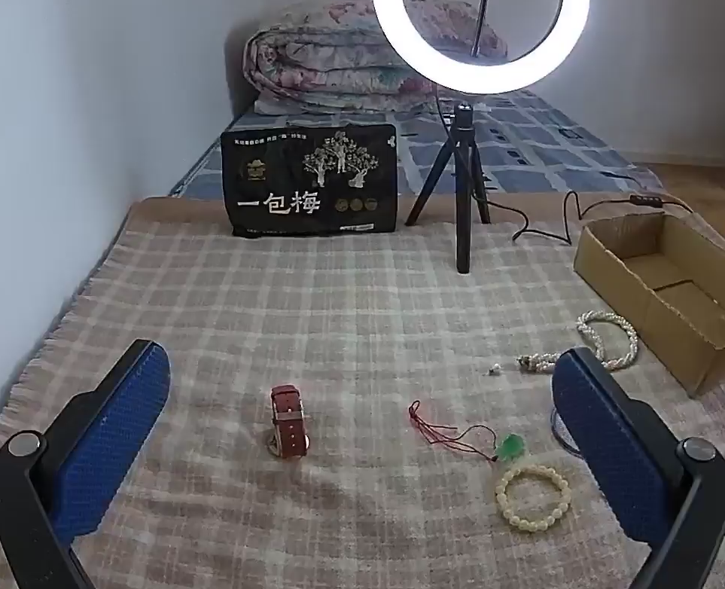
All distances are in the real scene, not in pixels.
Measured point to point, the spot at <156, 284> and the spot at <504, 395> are 16.1 inches apart.
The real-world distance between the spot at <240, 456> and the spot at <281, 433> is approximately 2.1 inches.
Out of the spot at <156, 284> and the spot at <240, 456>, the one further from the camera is the spot at <156, 284>.
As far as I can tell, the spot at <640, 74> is 61.4 inches from the camera.
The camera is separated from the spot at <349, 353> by 17.6 inches.
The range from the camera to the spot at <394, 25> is 17.5 inches.
